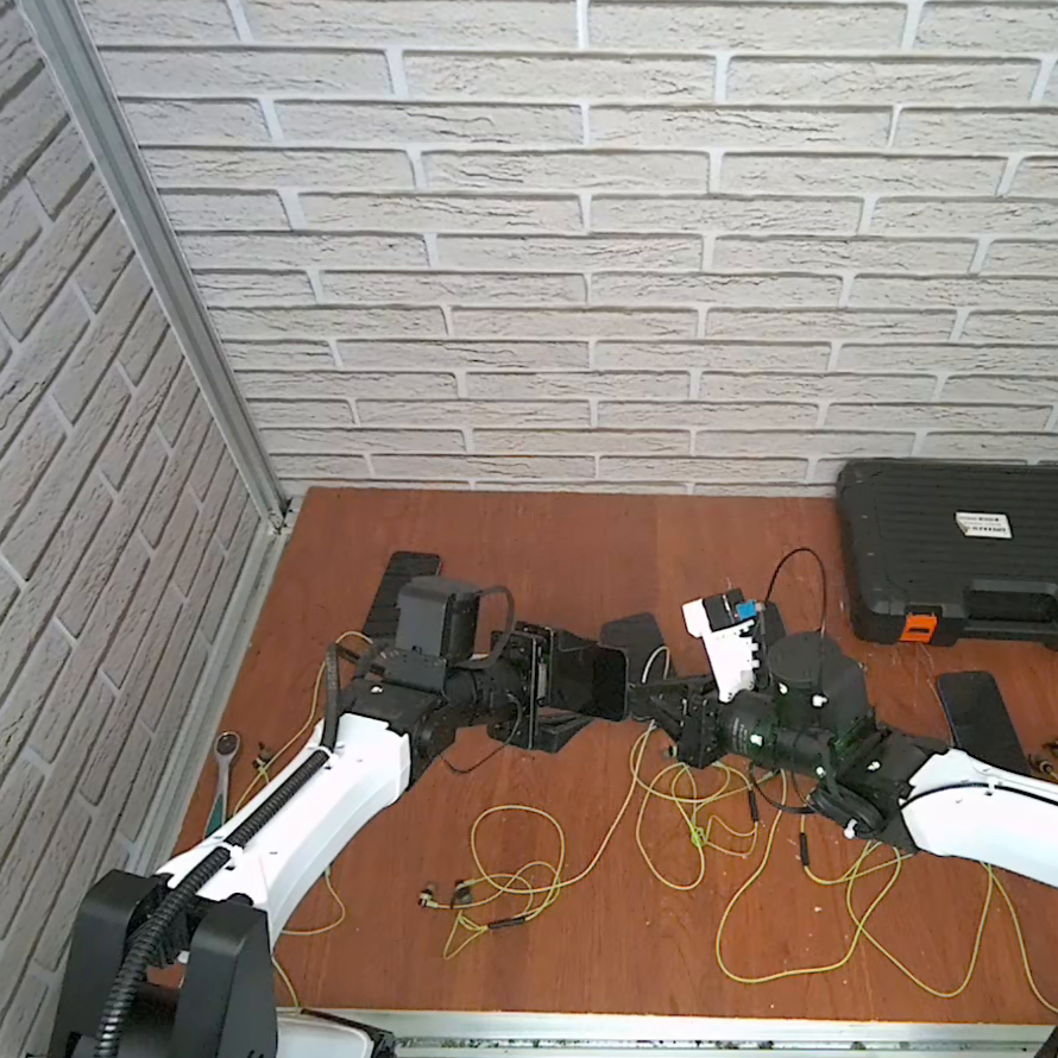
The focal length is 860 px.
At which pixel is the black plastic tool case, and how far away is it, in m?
(939, 553), 1.101 m
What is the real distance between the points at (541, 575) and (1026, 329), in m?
0.688
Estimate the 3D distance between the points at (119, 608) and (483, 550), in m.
0.438
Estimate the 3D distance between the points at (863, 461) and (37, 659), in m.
0.984
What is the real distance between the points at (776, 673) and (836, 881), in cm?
35.6
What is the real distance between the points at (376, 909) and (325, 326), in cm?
68.1
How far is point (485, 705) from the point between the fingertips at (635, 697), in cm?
15.1
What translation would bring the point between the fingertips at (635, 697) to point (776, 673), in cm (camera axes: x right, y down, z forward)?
10.9, -3.7, -15.7
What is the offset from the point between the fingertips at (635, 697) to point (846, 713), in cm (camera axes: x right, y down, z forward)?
16.0, -0.7, -16.5
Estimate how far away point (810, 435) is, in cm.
118.5
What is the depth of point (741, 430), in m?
1.178
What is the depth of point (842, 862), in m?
0.910
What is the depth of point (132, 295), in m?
0.930
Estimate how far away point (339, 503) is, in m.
1.243
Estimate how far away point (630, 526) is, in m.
1.226
